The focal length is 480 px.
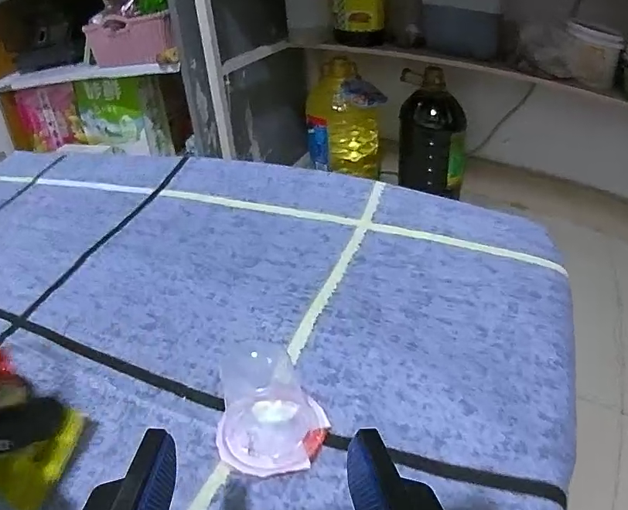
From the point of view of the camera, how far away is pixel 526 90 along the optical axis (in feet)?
3.208

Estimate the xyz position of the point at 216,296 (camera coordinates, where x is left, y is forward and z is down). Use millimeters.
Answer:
(54, 259, 23)

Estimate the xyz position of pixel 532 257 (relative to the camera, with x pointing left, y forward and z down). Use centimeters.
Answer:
(-13.7, 27.7, -0.2)

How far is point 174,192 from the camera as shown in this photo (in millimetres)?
360

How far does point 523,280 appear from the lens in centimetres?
26.0

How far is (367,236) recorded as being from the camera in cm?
30.0

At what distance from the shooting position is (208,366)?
0.220 metres

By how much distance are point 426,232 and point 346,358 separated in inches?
4.55

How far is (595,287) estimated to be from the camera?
88.8cm

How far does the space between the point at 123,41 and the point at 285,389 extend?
2.740 feet

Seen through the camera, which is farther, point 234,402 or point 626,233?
point 626,233

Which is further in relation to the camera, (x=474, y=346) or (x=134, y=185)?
(x=134, y=185)

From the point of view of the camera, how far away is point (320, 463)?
177 millimetres

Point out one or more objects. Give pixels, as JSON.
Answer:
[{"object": "clear plastic jelly cup", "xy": [265, 413]}]

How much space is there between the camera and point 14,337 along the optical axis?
0.239 m

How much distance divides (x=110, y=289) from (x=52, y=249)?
83 mm

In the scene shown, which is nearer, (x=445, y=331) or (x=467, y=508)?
(x=467, y=508)

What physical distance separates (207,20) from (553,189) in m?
0.874
